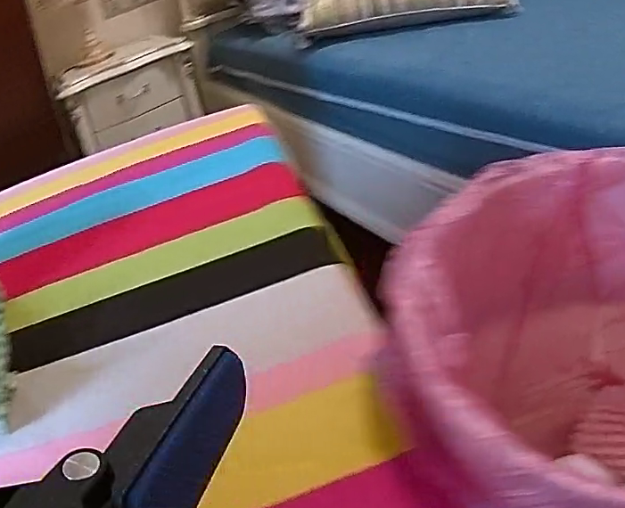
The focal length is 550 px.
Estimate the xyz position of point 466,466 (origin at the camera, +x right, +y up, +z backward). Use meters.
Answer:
(0.045, -0.067, -0.157)

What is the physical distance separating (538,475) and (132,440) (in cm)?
10.7

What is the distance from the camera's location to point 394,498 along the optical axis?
17.7 centimetres

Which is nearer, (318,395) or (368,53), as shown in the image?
(318,395)

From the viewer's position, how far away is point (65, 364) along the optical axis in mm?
281

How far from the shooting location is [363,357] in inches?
9.31

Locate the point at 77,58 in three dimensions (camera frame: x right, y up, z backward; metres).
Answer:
(-0.856, 0.643, -1.720)

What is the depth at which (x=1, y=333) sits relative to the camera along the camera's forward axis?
0.283 m

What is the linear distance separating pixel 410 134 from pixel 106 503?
39.35 inches

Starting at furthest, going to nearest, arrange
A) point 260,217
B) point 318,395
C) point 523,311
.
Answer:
1. point 260,217
2. point 523,311
3. point 318,395

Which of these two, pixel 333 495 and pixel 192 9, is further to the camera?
pixel 192 9

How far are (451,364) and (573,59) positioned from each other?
0.892 meters

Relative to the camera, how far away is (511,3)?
1196mm

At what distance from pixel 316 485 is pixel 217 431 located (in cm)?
9.9

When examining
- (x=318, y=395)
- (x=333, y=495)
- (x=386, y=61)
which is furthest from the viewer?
(x=386, y=61)

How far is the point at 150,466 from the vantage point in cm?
8.3

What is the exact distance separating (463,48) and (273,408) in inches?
38.88

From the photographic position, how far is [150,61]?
63.61 inches

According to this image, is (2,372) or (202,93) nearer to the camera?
(2,372)

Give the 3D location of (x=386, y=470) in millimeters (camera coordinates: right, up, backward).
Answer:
(24, -78, -188)

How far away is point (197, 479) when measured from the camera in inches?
3.75

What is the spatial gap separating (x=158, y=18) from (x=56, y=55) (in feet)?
1.401

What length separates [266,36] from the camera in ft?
5.213
